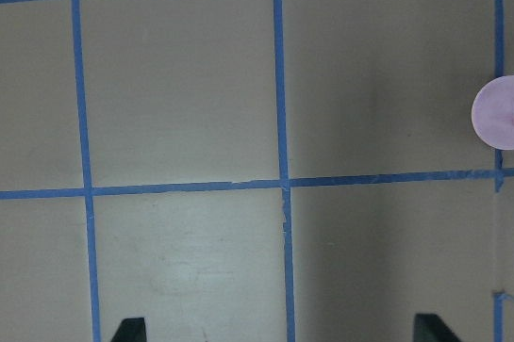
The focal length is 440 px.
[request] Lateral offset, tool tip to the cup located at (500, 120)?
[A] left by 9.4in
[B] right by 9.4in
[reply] B
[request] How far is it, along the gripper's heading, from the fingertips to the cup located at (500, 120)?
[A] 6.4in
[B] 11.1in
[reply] B
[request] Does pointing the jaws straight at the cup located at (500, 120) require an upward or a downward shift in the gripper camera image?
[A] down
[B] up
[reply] B
